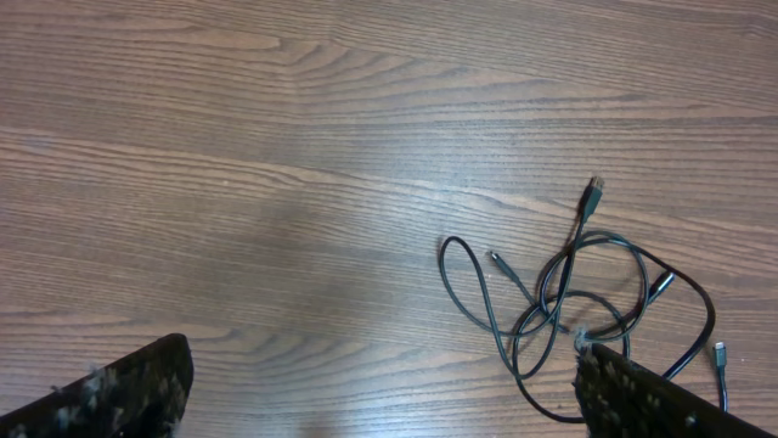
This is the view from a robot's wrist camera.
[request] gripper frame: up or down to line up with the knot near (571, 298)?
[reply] down
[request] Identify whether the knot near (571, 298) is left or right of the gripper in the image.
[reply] right
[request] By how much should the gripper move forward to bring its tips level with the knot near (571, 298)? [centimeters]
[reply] 25.6 cm
